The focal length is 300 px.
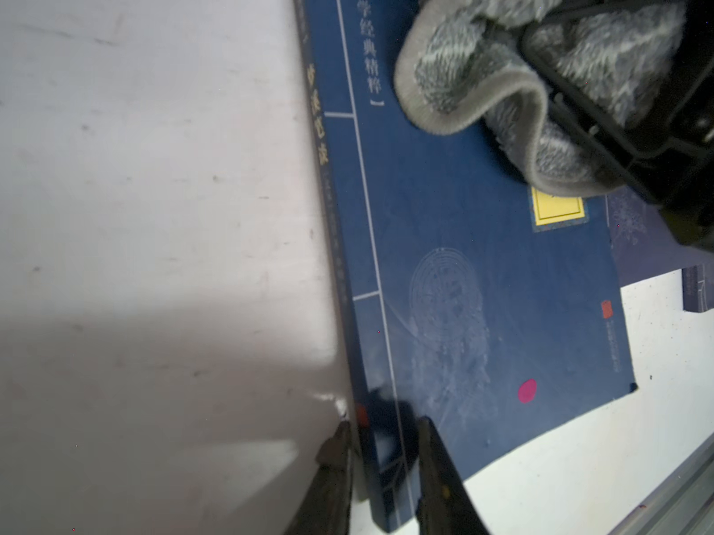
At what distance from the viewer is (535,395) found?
0.385ft

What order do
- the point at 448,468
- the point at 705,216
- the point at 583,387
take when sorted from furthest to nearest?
the point at 583,387 → the point at 705,216 → the point at 448,468

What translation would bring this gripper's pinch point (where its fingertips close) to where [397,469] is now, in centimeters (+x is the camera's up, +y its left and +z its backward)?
(-0.8, -0.4, 0.5)

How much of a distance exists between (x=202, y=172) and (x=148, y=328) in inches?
1.53

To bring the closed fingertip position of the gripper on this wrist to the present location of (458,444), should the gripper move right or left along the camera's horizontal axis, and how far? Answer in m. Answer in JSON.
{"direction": "right", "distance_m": 0.027}

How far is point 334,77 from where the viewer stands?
0.086 m

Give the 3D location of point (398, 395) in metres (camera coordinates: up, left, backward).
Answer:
(-0.037, -0.013, -0.091)

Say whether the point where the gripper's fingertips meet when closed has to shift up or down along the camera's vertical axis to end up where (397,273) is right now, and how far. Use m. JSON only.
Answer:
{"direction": "up", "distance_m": 0.048}

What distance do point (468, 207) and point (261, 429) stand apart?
0.094 metres

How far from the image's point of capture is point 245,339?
8.6 centimetres

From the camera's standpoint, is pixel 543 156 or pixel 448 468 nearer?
pixel 448 468

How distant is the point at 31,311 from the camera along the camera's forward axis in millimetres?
70

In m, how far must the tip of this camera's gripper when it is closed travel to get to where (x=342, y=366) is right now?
0.023

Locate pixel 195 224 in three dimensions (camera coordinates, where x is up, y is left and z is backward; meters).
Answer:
(0.010, 0.041, -0.081)

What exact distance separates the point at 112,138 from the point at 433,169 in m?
0.087

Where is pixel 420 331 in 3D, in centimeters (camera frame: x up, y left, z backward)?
(-1.9, -2.1, -9.5)

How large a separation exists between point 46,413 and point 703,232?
189 mm

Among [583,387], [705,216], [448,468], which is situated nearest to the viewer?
[448,468]

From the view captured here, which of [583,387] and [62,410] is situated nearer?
[62,410]

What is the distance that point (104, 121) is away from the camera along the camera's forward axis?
2.91 inches

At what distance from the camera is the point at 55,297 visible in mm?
71

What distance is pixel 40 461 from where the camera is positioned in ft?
0.231

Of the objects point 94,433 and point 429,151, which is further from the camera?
point 429,151

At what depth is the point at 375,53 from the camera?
0.093 metres

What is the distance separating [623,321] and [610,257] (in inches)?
1.35

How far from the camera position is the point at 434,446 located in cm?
7.8

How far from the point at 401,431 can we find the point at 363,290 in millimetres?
43
